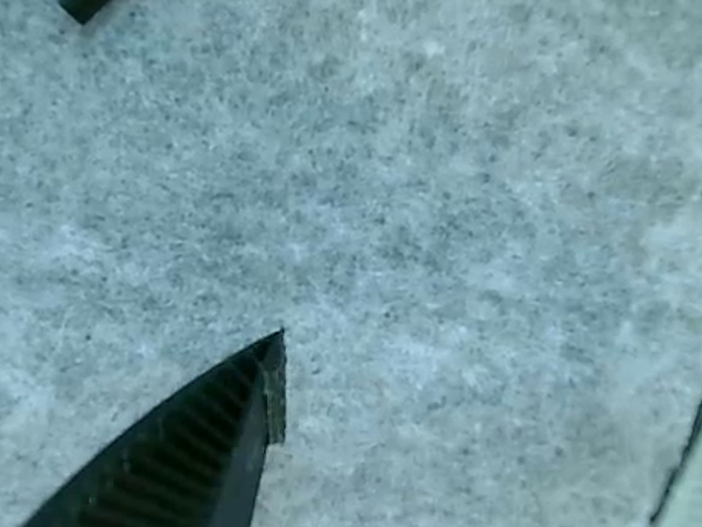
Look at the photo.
### Need depth of point (684, 386) from the camera.
It's about 0.128 m away.

### Let me know the depth of point (642, 85).
Depth: 0.115 m.

### Please tell me the depth of point (326, 475) as seen from the camera.
I'd estimate 0.131 m.

### depth of point (444, 301)
0.123 m from the camera.

### Let me know whether point (36, 381) is farther from the camera than 0.2 m. Reply YES or NO.
NO

